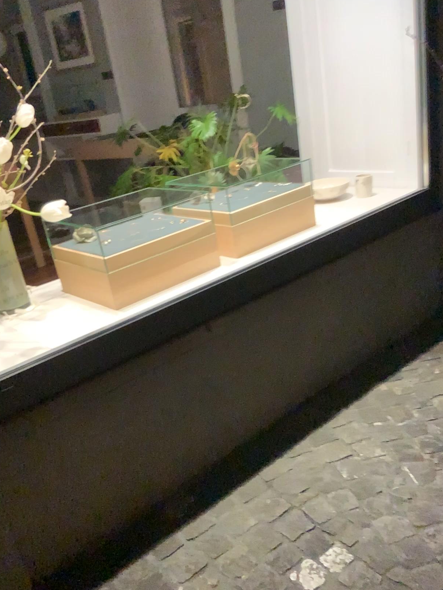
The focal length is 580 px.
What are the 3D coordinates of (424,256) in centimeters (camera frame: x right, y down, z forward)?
(99, -19, 283)

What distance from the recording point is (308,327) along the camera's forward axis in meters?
2.35

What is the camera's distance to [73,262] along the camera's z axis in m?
2.01

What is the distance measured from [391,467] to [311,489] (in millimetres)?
294

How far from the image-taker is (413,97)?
2.67m

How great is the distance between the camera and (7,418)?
156cm

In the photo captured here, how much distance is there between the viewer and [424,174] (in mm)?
2751

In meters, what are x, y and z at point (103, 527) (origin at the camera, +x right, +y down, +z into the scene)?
(-0.37, 0.73, 1.83)

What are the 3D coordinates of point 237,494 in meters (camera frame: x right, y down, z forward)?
(0.06, 0.68, 1.96)

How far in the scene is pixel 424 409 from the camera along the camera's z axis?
227 cm

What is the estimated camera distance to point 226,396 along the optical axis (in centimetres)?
211

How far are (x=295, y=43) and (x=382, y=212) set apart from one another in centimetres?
113

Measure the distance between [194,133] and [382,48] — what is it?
102cm

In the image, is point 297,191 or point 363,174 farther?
point 363,174

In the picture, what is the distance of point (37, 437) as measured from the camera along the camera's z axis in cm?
163

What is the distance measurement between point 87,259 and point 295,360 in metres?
0.91

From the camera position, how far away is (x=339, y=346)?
2.52m

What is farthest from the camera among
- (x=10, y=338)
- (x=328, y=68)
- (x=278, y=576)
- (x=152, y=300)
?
(x=328, y=68)

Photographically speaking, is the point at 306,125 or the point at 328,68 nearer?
the point at 328,68

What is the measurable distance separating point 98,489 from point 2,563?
332 millimetres

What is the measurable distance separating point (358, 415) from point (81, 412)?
44.0 inches

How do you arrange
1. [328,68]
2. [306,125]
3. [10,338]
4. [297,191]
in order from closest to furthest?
[10,338] < [297,191] < [328,68] < [306,125]

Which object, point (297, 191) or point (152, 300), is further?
point (297, 191)
